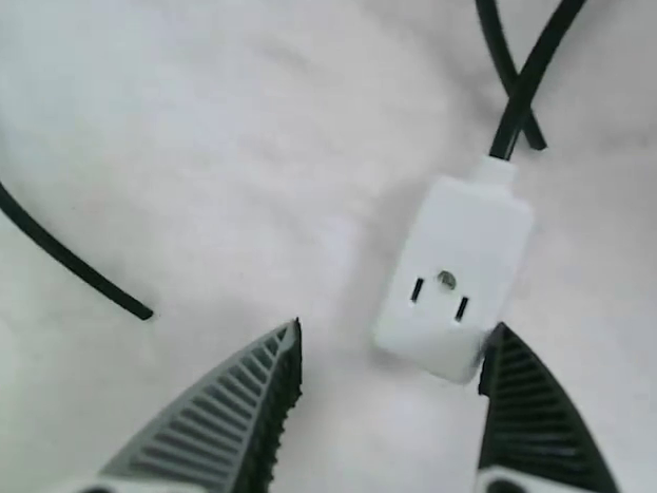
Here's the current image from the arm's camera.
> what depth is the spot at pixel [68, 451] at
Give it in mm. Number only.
176
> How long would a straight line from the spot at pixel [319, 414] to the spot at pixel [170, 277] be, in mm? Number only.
66
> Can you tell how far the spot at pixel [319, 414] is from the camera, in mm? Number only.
157
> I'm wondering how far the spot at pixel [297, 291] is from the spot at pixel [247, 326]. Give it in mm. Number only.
21
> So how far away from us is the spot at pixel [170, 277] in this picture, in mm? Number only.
156
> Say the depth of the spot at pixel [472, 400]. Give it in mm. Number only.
148
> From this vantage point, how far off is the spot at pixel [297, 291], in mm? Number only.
150
